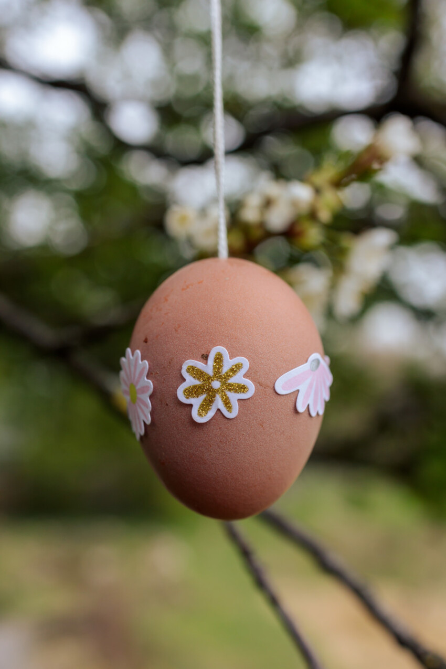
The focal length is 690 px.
1. 7.5 cm: is the hanging egg seen at <225, 386> wider than that? (yes/no)
no
2. 3 cm: is the gold glitter flower sticker seen at <214, 385> wider than that? (yes/no)
no
3. longest dimension the white daisy sticker seen at <136, 390>
2.0 cm
